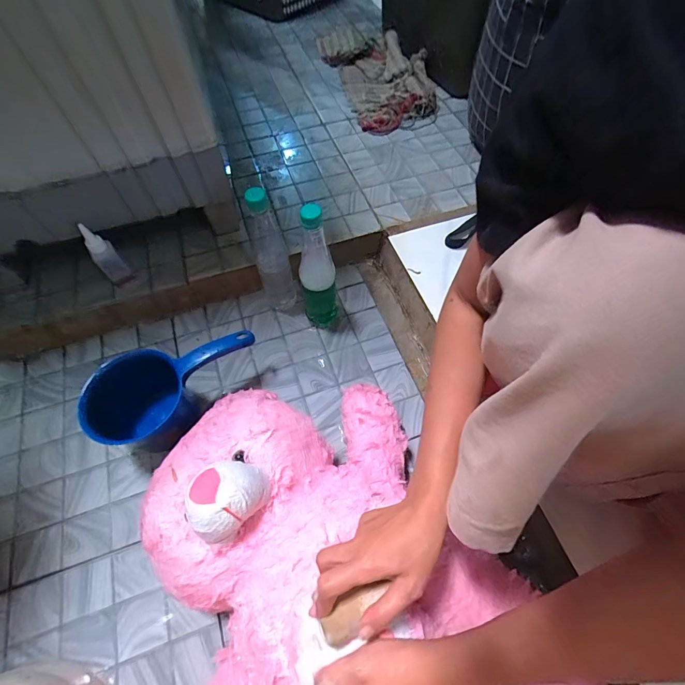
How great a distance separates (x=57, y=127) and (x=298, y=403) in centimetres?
51.8

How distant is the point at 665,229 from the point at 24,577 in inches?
31.20

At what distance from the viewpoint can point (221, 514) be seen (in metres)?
0.379

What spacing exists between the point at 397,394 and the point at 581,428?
0.445 metres

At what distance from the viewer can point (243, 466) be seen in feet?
1.402

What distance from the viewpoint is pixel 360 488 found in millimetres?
459

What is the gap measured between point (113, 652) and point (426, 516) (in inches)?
18.41

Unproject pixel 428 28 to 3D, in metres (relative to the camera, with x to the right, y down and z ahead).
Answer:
(0.233, -0.855, 0.964)

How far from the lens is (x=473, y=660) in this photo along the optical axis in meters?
0.279

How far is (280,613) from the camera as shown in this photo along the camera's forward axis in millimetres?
388

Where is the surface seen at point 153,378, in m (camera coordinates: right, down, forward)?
(-0.305, 0.058, 0.573)

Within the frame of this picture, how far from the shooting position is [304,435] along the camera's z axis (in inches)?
19.48

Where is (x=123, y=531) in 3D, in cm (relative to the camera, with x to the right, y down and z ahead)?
(-32.8, 28.3, 53.1)

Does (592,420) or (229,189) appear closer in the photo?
(592,420)

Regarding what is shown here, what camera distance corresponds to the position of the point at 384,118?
89.2 centimetres

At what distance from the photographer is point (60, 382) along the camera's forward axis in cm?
64.7

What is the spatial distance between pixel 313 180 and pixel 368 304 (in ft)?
1.059

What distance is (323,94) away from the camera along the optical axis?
957 mm

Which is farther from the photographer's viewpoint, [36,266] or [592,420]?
[36,266]

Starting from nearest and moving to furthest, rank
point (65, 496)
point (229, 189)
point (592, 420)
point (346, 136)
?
point (592, 420)
point (65, 496)
point (229, 189)
point (346, 136)

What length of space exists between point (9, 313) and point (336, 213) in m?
0.651

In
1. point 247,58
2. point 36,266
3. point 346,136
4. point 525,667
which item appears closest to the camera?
point 525,667
